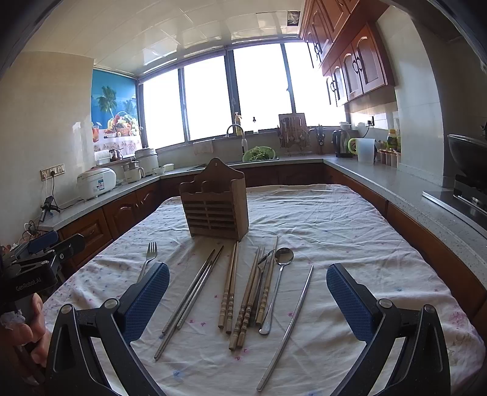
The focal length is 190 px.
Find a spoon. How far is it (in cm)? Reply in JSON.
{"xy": [285, 255], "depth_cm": 32.8}
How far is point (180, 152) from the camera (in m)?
2.072
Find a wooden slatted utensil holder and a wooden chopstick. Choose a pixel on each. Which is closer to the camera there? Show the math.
Wooden slatted utensil holder: pixel (213, 199), depth ≈ 40.7 cm
Wooden chopstick: pixel (234, 338), depth ≈ 18.3 cm
Comparison: 18.3 < 40.7
Closer to the camera: wooden chopstick
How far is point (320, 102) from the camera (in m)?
1.781
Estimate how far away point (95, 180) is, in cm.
105.7
